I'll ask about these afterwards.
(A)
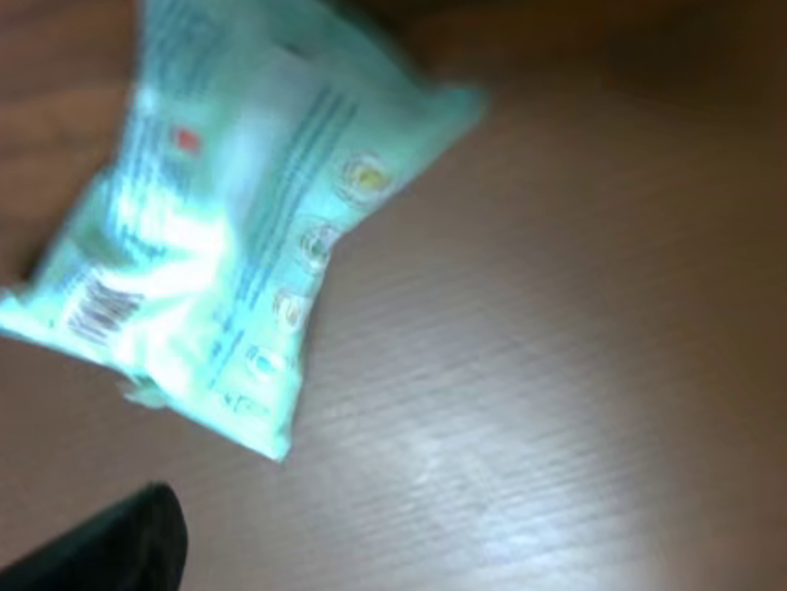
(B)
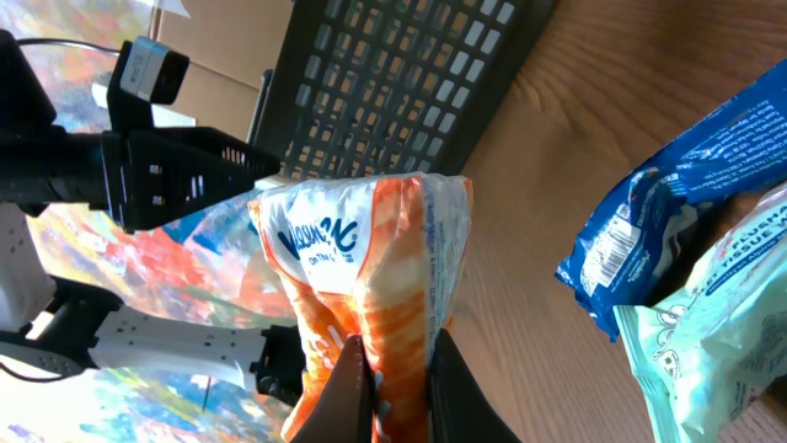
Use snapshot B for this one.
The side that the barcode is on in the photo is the right.
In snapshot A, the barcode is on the left.
